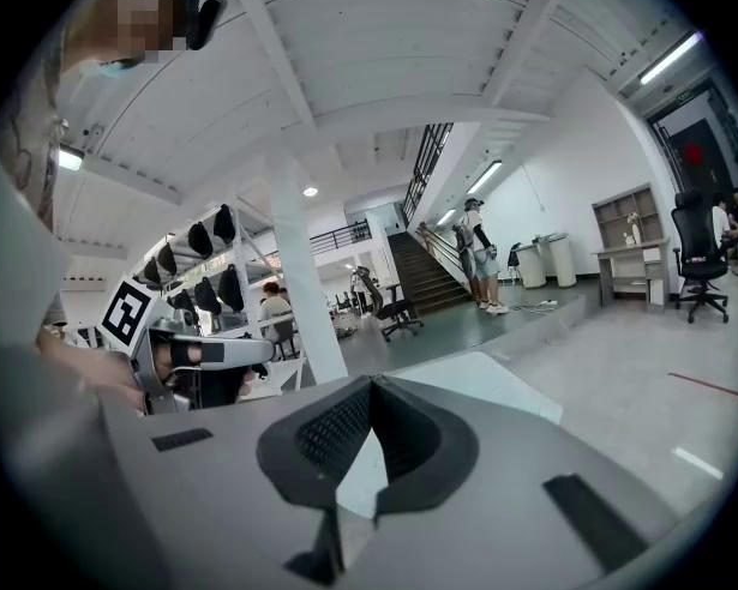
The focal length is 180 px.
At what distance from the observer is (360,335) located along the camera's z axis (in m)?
3.225

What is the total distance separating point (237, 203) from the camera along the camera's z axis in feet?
3.190

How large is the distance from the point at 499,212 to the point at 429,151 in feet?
6.734

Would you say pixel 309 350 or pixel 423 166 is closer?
pixel 309 350

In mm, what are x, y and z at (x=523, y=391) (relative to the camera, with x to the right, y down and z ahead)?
(408, 262, 360)

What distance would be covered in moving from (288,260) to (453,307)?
283.4cm

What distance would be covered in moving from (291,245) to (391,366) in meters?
1.394

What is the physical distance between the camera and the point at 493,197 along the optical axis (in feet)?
10.404

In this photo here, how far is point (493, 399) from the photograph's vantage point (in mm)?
385

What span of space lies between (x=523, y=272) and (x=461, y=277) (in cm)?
131.3

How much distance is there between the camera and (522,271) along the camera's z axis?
103.11 inches

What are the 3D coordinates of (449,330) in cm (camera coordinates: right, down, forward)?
(98.1, 43.9, 209.3)

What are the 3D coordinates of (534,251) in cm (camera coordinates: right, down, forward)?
(277.5, -71.6, 234.2)

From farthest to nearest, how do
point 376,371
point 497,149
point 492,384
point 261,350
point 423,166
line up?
1. point 423,166
2. point 497,149
3. point 376,371
4. point 492,384
5. point 261,350

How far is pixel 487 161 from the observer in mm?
2602

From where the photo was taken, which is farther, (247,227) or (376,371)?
(376,371)

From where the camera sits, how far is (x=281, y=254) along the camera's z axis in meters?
1.385

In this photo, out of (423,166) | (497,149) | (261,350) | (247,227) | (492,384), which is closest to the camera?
(261,350)

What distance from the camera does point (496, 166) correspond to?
2225 millimetres

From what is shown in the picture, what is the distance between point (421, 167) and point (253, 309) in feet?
15.951

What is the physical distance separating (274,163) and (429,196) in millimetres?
3532

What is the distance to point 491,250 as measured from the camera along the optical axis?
2.038 m

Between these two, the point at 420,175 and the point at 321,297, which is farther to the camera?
the point at 420,175
